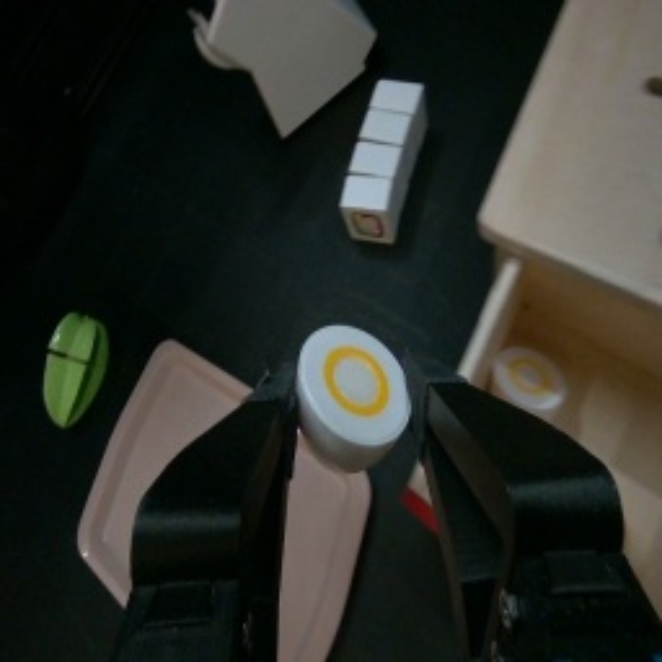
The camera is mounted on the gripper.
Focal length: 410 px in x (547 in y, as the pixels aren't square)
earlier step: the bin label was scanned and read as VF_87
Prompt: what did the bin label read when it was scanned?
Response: it read VF_87

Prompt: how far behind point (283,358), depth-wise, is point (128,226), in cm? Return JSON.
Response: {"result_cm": 10.4}

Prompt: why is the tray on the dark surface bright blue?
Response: the tray isn't blue, it's pale pink.

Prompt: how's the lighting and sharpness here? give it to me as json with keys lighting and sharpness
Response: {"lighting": "dim", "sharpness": "a bit soft"}

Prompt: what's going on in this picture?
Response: a black two-fingered gripper is holding a white round piece with a yellow ring above a dark surface, with a pink tray, a green toy piece, a white segmented block and an open wooden drawer around it.

